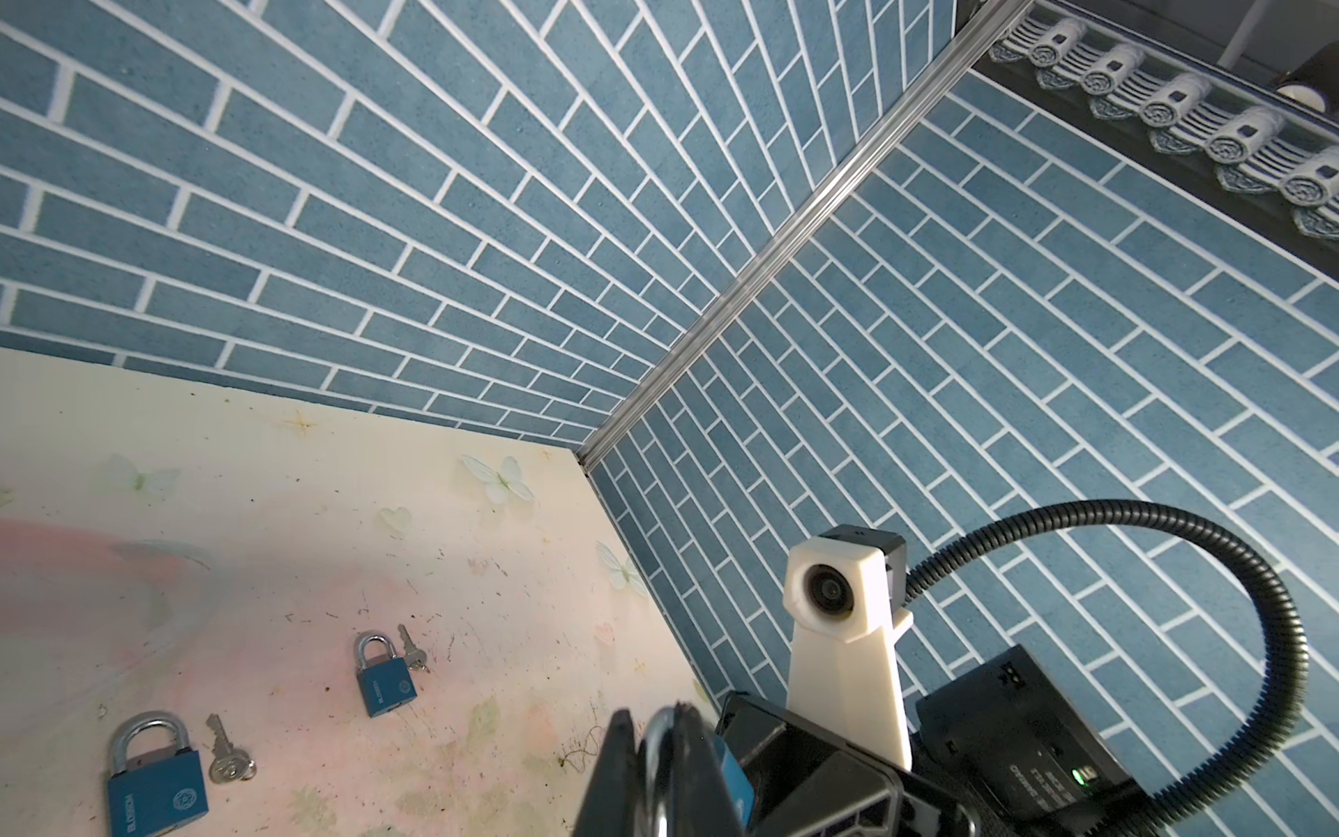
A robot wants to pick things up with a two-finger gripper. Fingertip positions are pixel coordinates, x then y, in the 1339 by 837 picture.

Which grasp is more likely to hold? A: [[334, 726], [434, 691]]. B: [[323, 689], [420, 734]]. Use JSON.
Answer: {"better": "A", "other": "slips"}

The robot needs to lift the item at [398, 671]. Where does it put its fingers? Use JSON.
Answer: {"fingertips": [[374, 659], [390, 723]]}

